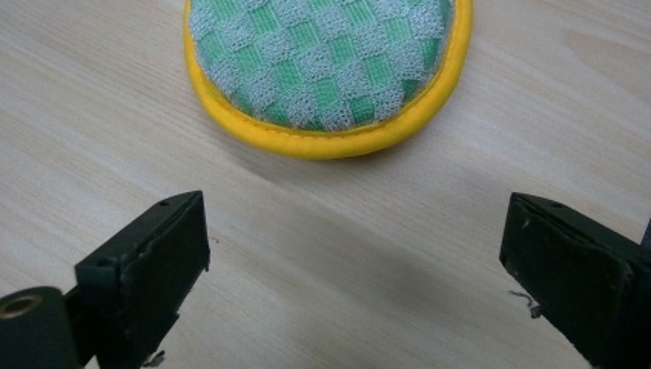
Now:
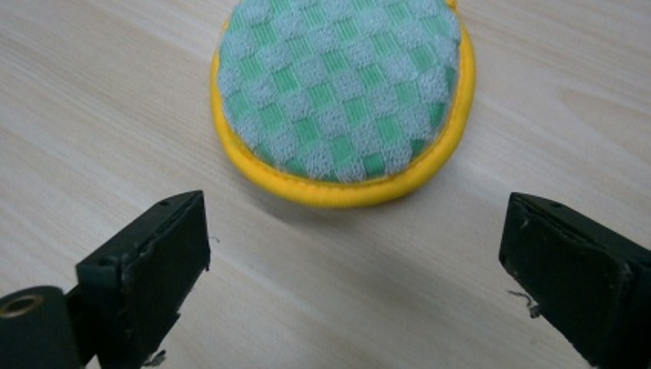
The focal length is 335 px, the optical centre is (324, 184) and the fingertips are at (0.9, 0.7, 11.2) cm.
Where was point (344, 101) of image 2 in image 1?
[328, 40]
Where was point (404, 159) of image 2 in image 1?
[395, 101]
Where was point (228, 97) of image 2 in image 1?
[200, 40]
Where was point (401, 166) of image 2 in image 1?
[392, 110]
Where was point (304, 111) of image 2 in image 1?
[285, 52]
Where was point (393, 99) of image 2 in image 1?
[383, 36]
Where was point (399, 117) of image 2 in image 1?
[389, 56]
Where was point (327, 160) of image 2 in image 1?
[311, 105]
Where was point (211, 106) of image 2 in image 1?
[185, 56]
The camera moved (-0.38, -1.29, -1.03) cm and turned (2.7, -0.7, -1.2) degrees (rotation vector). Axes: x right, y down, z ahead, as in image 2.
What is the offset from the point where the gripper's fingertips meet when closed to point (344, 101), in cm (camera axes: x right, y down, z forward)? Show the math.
In image 1: (328, 40)
Lens distortion: small
With the camera's turn undone = (328, 40) rotated by (-2.7, 0.7, 1.2) degrees = (335, 58)
Shift in y = 58 - 101 = -43 px
Pixels from centre = 58 - 184 = -126 px
Depth = (focal length * move down - pixels from centre * move ahead) / shift = (335 * (-1.29) - (-126) * (-1.03)) / (-43) = (-432.15 - 129.78) / (-43) = -561.93 / (-43) = 13.1 cm
Right of the camera = (x - centre x) * depth / focal length = (344 - 324) * 13.1 / 335 = 0.8 cm
Down from the camera = (y - centre y) * depth / focal length = (101 - 184) * 13.1 / 335 = -3.2 cm
Offset = (right, down, depth) - fingertips = (0.8, -3.2, 13.1) - (0.9, 0.7, 11.2) = (-0.1, -3.9, 1.9) cm
Between the fingers? no
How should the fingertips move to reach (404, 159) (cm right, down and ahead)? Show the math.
In image 1: (395, 101)
Lens distortion: small
With the camera's turn undone = (395, 101) rotated by (-2.7, 0.7, 1.2) degrees = (400, 119)
Shift in y = 119 - 159 = -40 px
Pixels from centre = 119 - 184 = -65 px
Depth = (focal length * move down - pixels from centre * move ahead) / shift = (335 * (-1.29) - (-65) * (-1.03)) / (-40) = (-432.15 - 66.95) / (-40) = -499.1 / (-40) = 12.5 cm
Right of the camera = (x - centre x) * depth / focal length = (404 - 324) * 12.5 / 335 = 3.0 cm
Down from the camera = (y - centre y) * depth / focal length = (159 - 184) * 12.5 / 335 = -0.9 cm
Offset = (right, down, depth) - fingertips = (3.0, -0.9, 12.5) - (0.9, 0.7, 11.2) = (2.1, -1.6, 1.3) cm
Between the fingers? no
